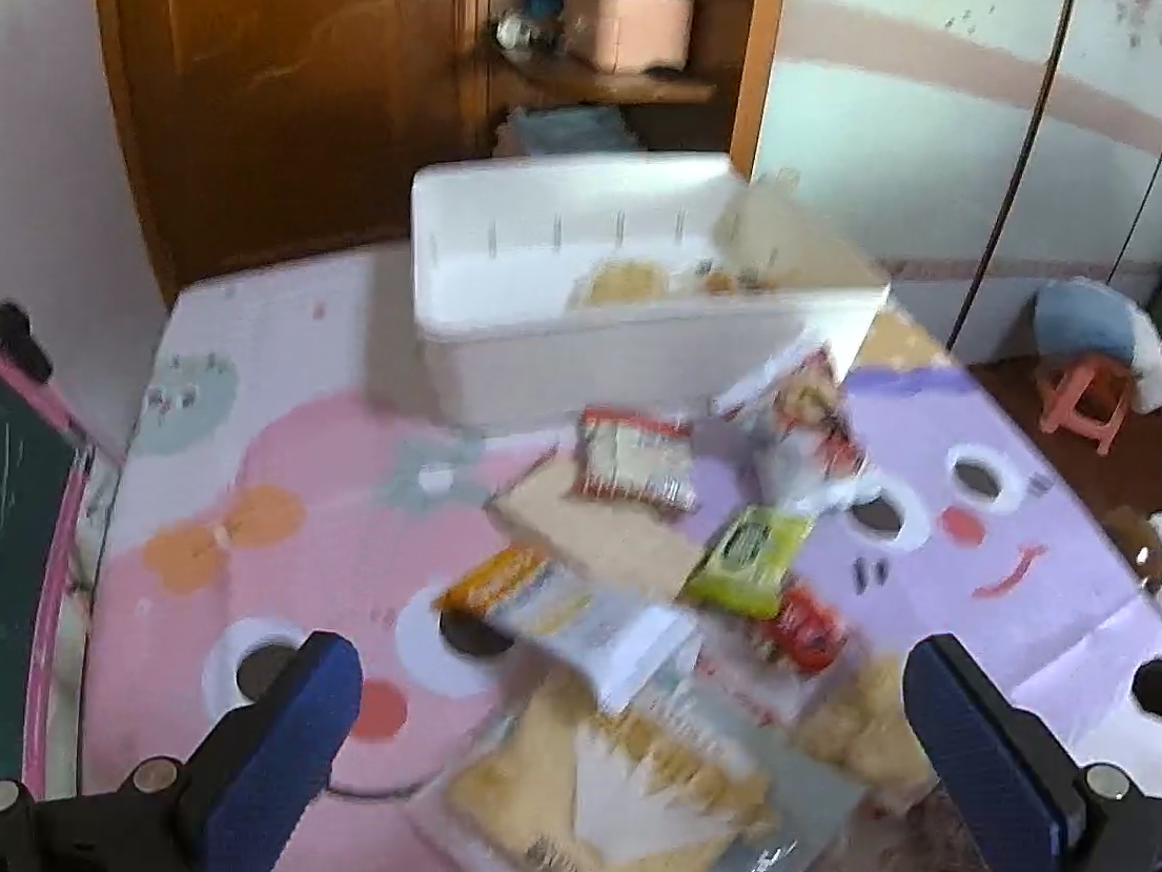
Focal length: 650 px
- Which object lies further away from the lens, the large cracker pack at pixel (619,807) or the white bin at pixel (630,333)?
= white bin
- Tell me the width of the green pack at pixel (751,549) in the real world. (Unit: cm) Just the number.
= 4.4
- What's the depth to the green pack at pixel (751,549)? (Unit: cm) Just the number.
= 32.7
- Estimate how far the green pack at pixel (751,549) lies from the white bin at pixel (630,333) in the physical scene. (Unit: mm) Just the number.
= 141
